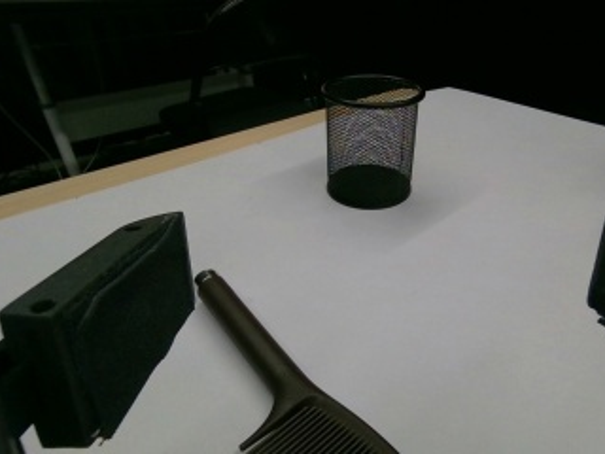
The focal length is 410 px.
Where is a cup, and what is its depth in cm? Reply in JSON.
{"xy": [365, 137], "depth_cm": 34.0}
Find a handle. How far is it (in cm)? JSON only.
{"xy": [280, 373], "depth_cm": 21.3}
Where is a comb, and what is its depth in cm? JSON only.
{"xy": [311, 424], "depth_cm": 19.2}
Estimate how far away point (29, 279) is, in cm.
28.7
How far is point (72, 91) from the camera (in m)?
1.403
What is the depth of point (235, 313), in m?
0.242
